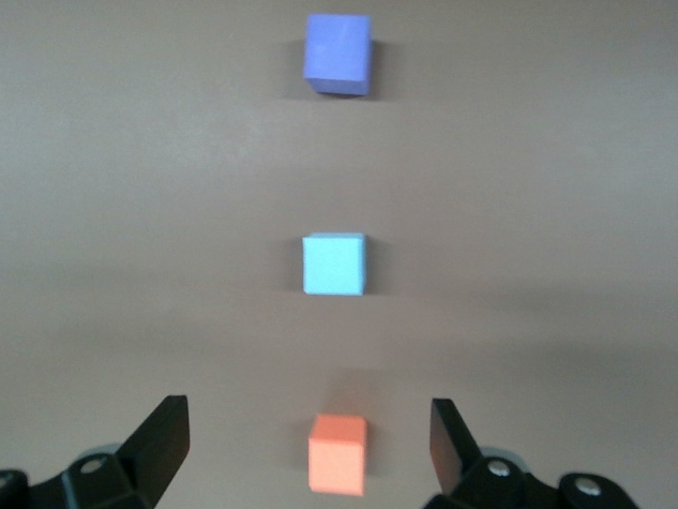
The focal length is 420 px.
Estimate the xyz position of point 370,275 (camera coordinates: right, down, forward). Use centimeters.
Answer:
(3.7, 2.6, 49.5)

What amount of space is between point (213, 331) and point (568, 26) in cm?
53.3

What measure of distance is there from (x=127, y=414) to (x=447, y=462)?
22.12 inches

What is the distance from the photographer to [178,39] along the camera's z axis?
480 mm

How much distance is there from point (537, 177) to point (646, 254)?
0.490ft

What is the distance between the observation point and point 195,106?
0.489 metres

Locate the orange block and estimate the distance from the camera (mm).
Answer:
(339,453), 473 mm

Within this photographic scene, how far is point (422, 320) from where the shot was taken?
0.495 metres

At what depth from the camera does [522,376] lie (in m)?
0.491

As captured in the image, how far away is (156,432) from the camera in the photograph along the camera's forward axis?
124mm

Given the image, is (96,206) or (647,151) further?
(96,206)

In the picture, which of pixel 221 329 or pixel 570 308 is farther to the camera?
pixel 221 329

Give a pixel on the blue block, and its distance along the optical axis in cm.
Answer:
[333, 265], 43.5 cm

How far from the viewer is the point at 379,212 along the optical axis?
1.584 ft

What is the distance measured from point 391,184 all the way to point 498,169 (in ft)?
0.393

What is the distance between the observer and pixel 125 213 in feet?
1.703

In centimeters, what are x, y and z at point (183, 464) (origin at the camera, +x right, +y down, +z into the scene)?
(-21.2, 28.7, 56.2)

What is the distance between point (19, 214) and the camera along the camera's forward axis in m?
0.535

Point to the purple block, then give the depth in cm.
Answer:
(339,54), 40.6 cm

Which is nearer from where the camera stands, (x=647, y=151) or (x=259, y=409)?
(x=647, y=151)
